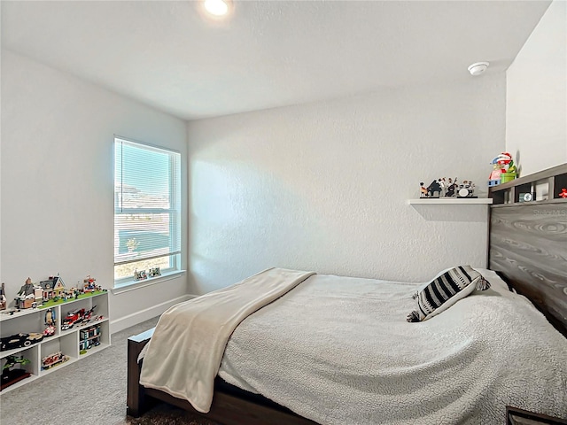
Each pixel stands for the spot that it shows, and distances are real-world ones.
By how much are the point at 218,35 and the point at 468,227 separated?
2.69 m

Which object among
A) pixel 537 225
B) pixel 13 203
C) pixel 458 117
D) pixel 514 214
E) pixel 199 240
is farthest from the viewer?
pixel 199 240

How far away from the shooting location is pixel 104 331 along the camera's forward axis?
9.44 feet

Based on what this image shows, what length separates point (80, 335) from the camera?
268cm

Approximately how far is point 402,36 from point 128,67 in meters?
2.23

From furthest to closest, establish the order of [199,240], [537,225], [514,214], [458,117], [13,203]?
[199,240] > [458,117] > [13,203] > [514,214] > [537,225]

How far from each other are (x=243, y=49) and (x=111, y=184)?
2.00 metres

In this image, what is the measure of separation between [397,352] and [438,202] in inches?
70.6

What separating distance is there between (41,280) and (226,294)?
1689 millimetres

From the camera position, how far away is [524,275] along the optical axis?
5.78ft

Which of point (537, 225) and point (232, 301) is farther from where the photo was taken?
point (232, 301)

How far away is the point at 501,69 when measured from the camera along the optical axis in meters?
2.63

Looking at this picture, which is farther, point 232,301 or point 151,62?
point 151,62

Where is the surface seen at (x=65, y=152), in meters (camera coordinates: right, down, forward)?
(-2.00, -0.55, 2.75)

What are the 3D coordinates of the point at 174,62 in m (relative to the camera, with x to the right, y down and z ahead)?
(-0.90, -1.24, 2.48)

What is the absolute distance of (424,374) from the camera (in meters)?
1.27

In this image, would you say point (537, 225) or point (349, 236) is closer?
point (537, 225)

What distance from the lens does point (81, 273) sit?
290cm

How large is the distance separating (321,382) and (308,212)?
2.21 m

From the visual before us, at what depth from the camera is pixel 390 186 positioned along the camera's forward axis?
10.2ft

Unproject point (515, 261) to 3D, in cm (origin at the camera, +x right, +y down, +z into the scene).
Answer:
(152, 32, 197)

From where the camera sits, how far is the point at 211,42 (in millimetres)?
2191

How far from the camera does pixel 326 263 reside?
11.1 feet
